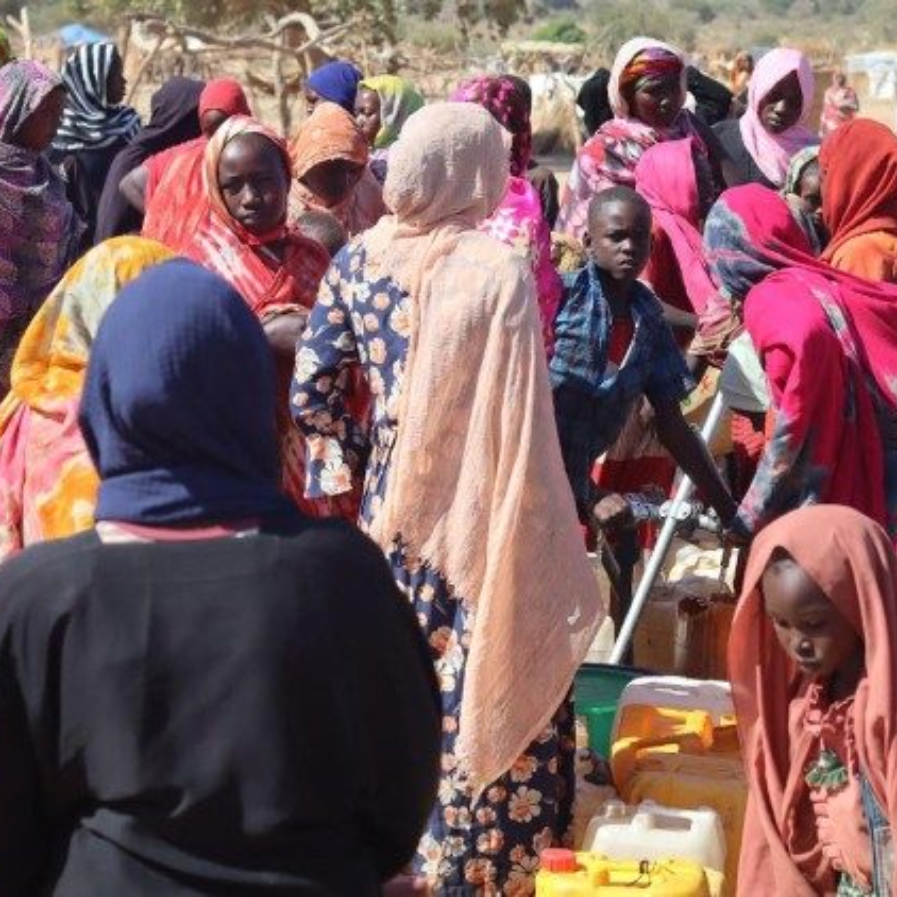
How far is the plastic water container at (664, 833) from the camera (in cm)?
507.8
